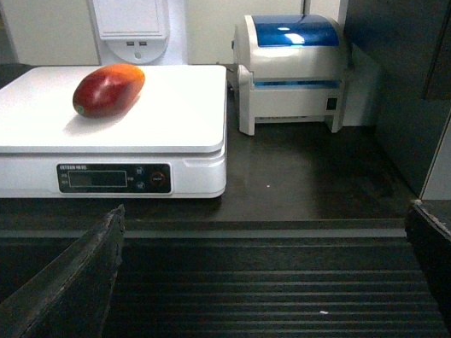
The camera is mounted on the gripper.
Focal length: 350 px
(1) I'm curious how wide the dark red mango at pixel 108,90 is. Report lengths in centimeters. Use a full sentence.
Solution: From the image, the width of the dark red mango at pixel 108,90 is estimated at 6.5 cm.
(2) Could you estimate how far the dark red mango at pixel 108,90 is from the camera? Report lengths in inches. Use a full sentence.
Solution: Measured from the camera, the dark red mango at pixel 108,90 is 16.1 in away.
